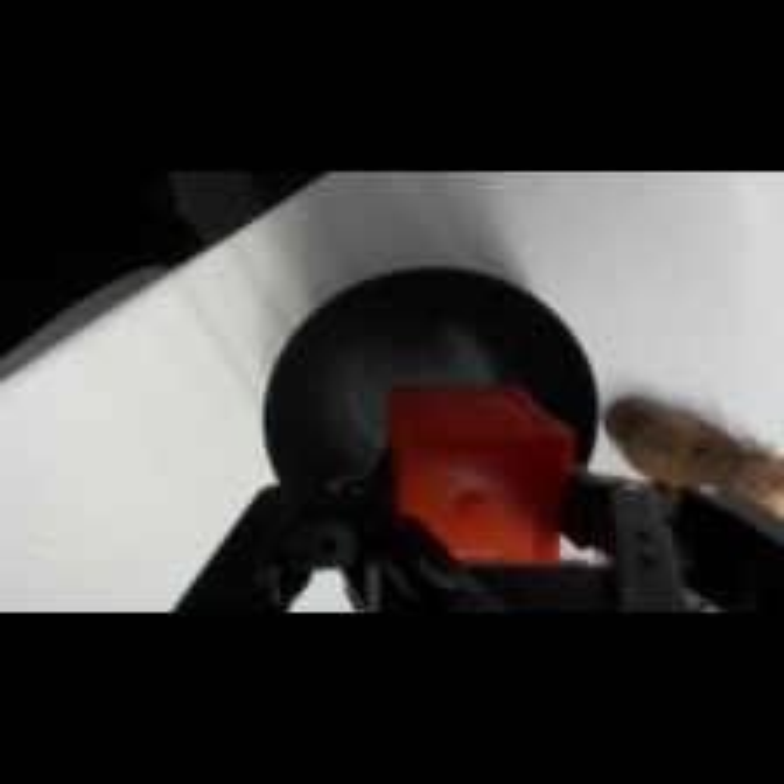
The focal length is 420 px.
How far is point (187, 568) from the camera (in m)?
0.348
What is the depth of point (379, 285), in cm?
19.9
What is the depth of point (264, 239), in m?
0.248
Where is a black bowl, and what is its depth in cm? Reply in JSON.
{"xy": [330, 383], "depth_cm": 26.7}
